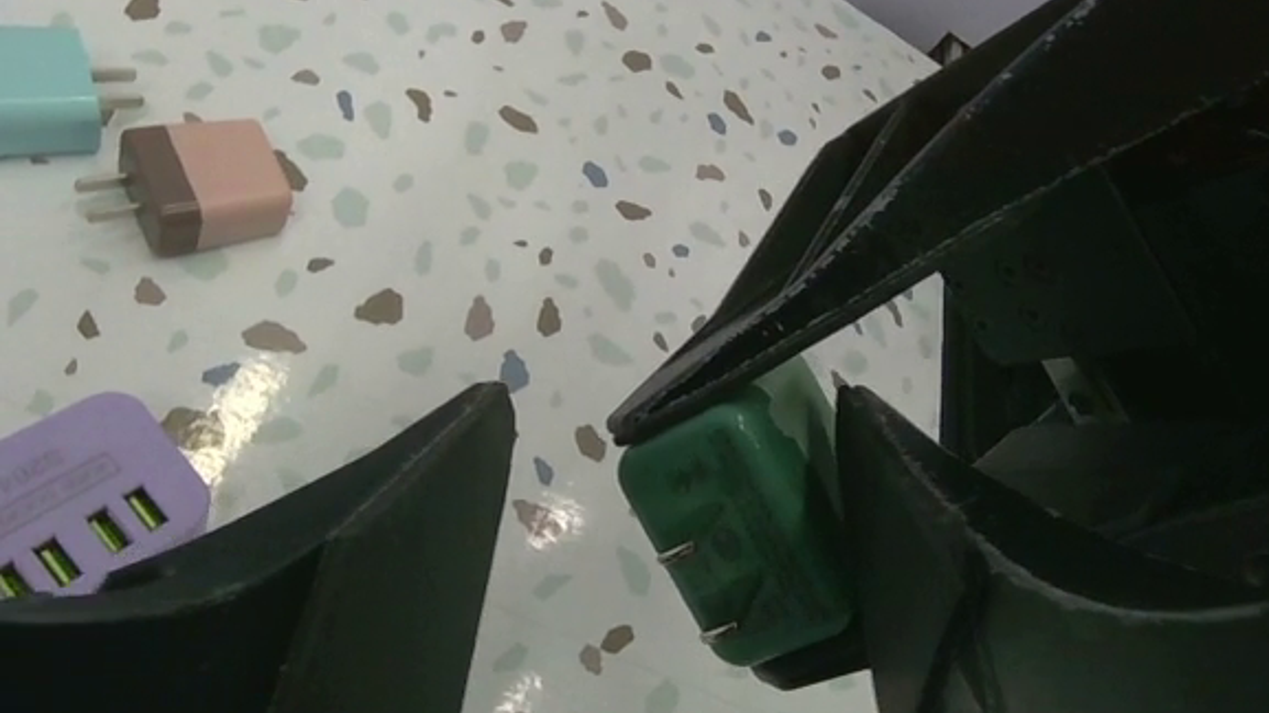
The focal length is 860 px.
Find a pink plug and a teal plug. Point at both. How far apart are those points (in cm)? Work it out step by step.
Pink plug: at (210, 183), depth ≈ 29.4 cm
Teal plug: at (45, 89), depth ≈ 28.1 cm
Offset in the image plane ≈ 5.6 cm
Depth offset = 29.4 - 28.1 = 1.3 cm
Distance = √(offset in the image plane² + depth offset²) = √(5.6² + 1.3²) = 5.7 cm
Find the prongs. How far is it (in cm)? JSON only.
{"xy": [713, 630], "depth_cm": 13.9}
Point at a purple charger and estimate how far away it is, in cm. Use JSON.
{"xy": [89, 485], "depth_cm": 22.8}
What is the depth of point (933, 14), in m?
0.695
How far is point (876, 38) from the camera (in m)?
0.652
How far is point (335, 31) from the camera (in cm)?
39.0
